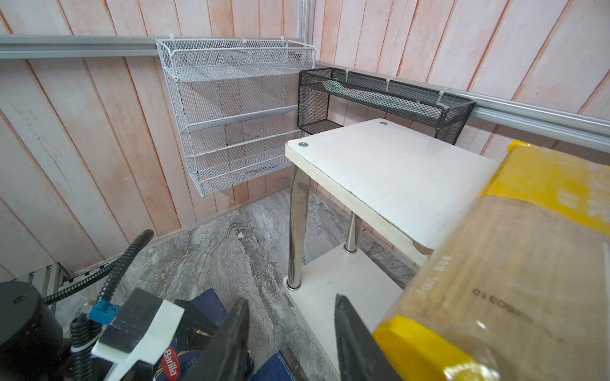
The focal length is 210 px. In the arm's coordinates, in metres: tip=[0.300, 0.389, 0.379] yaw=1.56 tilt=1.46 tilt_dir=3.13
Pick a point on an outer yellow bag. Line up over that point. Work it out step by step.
Outer yellow bag: pixel (500, 311)
Where the gripper would land: (286, 326)
Offset right in the image ≈ 0.083 m
Offset up in the image ≈ -0.008 m, ignoring height (the point only appears above the landing spot because of the viewpoint)
Image right, in the arm's axes = (cos(yaw), sin(yaw)) = (cos(1.56), sin(1.56)) = (0.011, 1.000)
Image up, in the arm's axes = (-sin(yaw), cos(yaw)) = (-1.000, 0.011)
Move = offset right * image right + offset up * image up = 0.083 * (0.011, 1.000) + (-0.008) * (-1.000, 0.011) = (0.009, 0.083) m
Target = tip + move = (0.300, 0.389) + (0.009, 0.083) = (0.309, 0.472) m
Length of the move = sqrt(0.009^2 + 0.083^2) = 0.083 m
Lined up already (within 0.02 m)? 0.083 >= 0.02, so no
